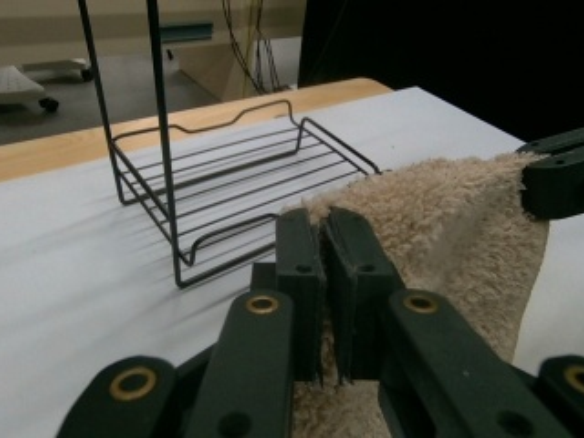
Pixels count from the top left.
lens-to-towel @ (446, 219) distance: 12.4 cm
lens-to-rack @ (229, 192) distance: 37.2 cm
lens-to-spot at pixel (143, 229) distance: 31.8 cm
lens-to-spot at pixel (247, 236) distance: 33.0 cm
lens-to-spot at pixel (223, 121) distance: 50.9 cm
